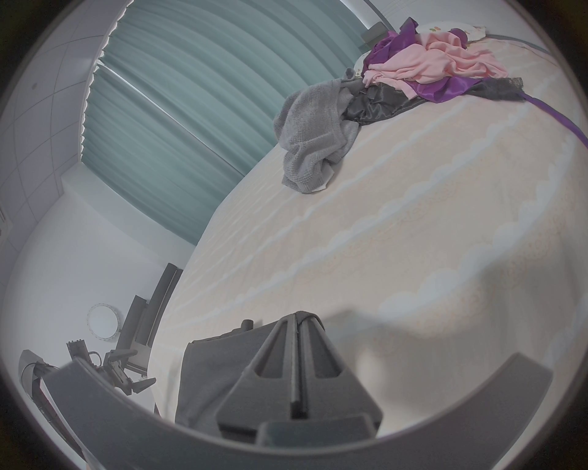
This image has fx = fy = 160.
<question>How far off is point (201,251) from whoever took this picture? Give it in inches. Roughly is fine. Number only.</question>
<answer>28</answer>
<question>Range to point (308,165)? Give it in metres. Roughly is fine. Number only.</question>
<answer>0.20</answer>
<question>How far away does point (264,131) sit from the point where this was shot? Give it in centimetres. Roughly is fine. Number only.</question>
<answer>123</answer>
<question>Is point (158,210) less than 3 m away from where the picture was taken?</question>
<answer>Yes.</answer>
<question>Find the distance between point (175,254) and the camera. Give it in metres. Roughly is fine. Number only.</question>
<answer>2.07</answer>
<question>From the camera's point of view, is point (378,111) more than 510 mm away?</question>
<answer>No.</answer>
